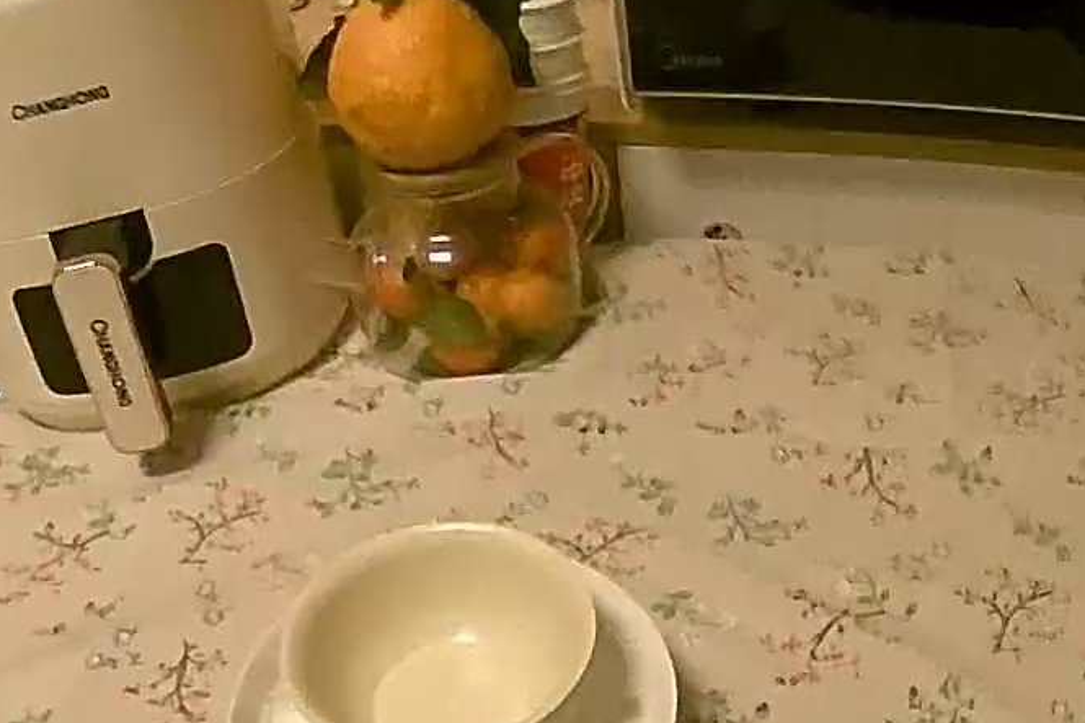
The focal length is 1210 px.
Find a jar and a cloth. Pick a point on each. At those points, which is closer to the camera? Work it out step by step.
Jar: pixel (472, 270), depth ≈ 69.6 cm
Cloth: pixel (953, 536), depth ≈ 54.7 cm
Compare the depths: 54.7 < 69.6
Closer: cloth
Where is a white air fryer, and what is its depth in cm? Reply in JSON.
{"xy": [82, 64], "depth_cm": 58.2}
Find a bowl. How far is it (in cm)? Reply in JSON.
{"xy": [436, 653], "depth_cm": 49.0}
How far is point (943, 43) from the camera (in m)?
0.613
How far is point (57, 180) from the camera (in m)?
0.619
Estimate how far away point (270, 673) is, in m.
0.503
